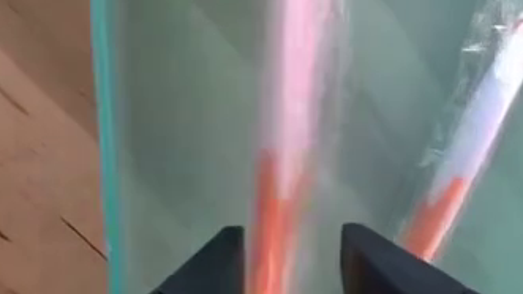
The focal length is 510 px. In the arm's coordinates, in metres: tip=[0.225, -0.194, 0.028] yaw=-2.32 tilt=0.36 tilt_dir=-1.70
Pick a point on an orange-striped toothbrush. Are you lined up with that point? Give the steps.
Orange-striped toothbrush: at (289, 108)
Spot straight below the gripper: (247, 198)
Gap right in the picture ≈ 0.012 m
Gap up in the picture ≈ 0.026 m
Picture right, in the arm's axes = (cos(yaw), sin(yaw)) = (cos(-2.32), sin(-2.32)) = (-0.681, -0.732)
Picture up, in the arm's axes = (-sin(yaw), cos(yaw)) = (0.732, -0.681)
Move = gap right × picture right + gap up × picture up = 0.012 × (-0.681, -0.732) + 0.026 × (0.732, -0.681) = (0.011, -0.026) m
New position = tip + move = (0.225, -0.194) + (0.011, -0.026) = (0.236, -0.220) m
Distance to move = √(0.011² + (-0.026)²) = 0.028 m
Lined up (within 0.02 m)? 0.028 ≥ 0.02, so no
